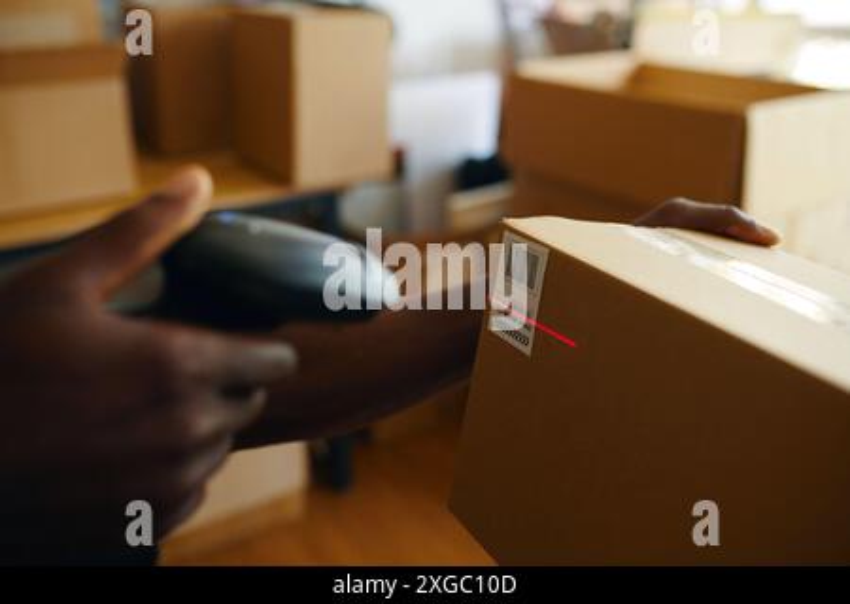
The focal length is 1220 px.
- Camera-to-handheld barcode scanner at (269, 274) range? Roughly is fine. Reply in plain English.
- 50 centimeters or so.
